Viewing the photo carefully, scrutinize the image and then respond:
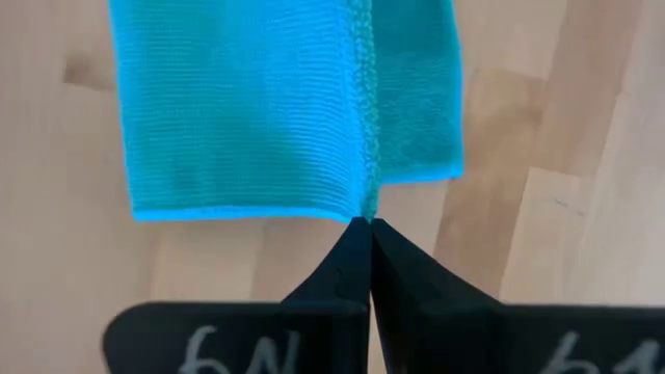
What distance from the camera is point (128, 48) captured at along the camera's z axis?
137mm

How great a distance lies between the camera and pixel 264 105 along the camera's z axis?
0.468ft

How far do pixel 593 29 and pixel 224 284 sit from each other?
24.9cm

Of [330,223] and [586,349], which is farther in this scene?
[330,223]

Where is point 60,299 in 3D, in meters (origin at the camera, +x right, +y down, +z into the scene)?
(-0.123, 0.051, 0.152)

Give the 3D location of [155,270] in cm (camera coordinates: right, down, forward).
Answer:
(-8.4, 3.9, 15.9)

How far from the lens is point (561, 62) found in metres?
0.191

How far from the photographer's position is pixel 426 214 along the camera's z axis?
0.184 m

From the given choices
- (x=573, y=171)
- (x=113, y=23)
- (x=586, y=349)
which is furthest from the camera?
(x=573, y=171)

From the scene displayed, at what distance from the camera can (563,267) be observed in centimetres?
20.8

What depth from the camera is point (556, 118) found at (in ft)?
0.639

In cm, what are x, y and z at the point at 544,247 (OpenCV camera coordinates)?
(12.9, 3.6, 20.3)

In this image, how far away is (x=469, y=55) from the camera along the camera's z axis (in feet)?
0.588

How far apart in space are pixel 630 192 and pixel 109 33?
30.1 cm

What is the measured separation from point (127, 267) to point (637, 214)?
0.299m

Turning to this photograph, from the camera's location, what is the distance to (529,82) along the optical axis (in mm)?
188

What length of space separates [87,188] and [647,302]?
1.112 ft

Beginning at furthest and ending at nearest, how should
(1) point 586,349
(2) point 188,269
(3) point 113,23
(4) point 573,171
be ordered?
(4) point 573,171 > (2) point 188,269 > (3) point 113,23 > (1) point 586,349

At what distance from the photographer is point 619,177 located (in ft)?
0.686

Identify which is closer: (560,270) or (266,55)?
(266,55)

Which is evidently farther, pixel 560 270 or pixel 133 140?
pixel 560 270

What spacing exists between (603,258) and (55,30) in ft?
1.043
